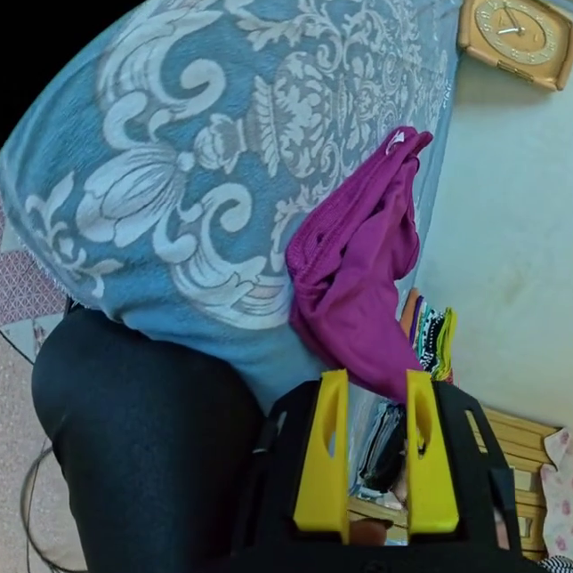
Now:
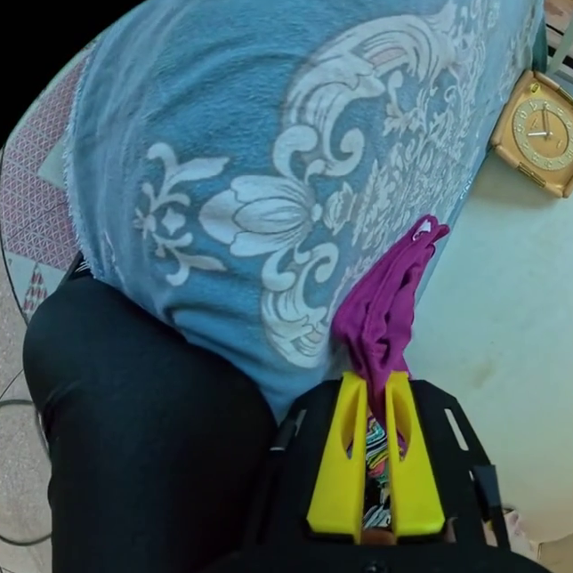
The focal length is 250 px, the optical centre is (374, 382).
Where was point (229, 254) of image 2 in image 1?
[117, 249]
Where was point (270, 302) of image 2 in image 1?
[181, 275]
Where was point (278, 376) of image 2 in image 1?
[239, 347]
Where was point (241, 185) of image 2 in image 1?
[93, 183]
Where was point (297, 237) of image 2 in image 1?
[173, 196]
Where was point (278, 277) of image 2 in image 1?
[175, 245]
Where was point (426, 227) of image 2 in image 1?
[399, 138]
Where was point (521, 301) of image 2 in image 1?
[539, 205]
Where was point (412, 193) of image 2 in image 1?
[361, 103]
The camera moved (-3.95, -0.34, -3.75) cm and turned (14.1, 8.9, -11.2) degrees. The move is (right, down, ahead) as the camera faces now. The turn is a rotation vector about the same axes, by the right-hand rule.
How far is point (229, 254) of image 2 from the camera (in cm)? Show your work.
In image 1: (117, 249)
Lens distortion: too large to triangulate
Depth by eye ≈ 9.7 cm
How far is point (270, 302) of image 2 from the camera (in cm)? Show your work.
In image 1: (181, 275)
Lens distortion: too large to triangulate
Depth by eye ≈ 12.6 cm
